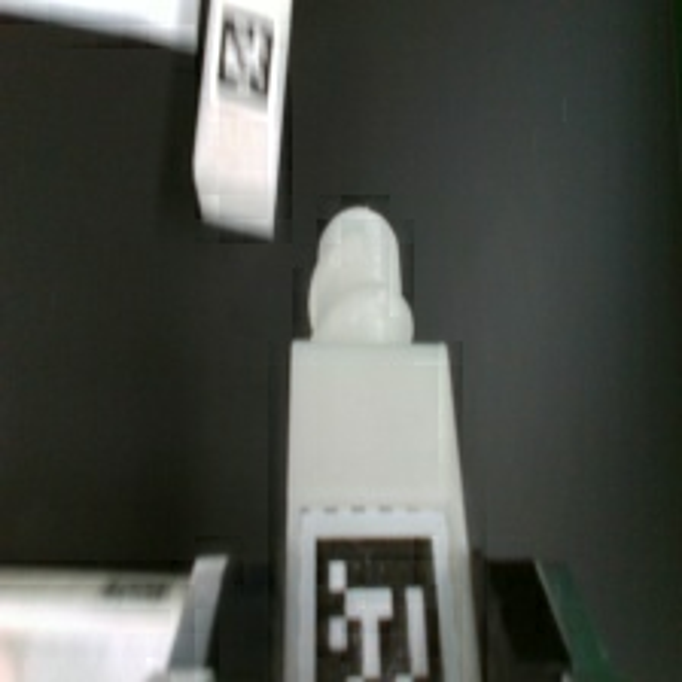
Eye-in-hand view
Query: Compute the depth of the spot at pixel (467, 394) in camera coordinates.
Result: About 219 mm.
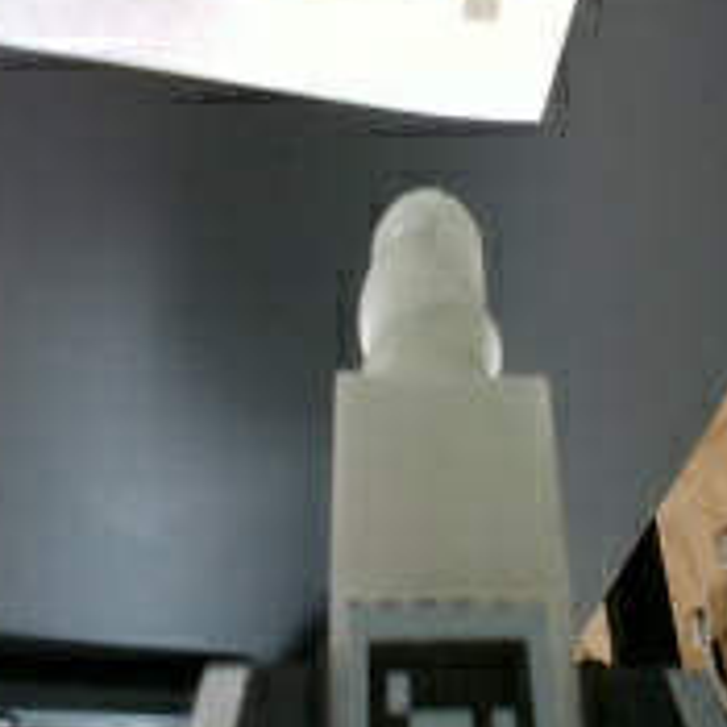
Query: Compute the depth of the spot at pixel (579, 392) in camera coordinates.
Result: About 313 mm.
